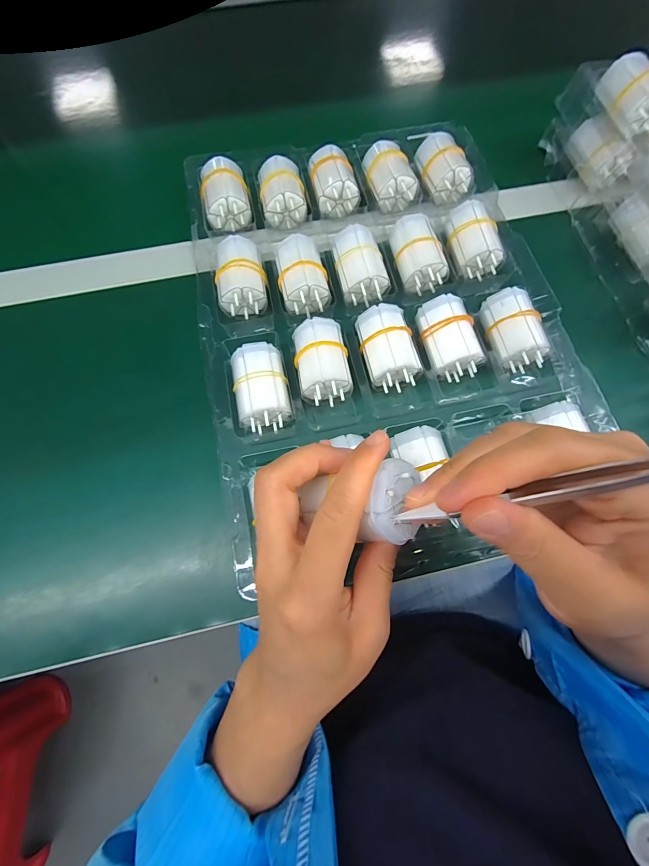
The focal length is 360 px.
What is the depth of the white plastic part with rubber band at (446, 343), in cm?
28.5
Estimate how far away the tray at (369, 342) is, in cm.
29.6
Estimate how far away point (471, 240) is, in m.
0.297
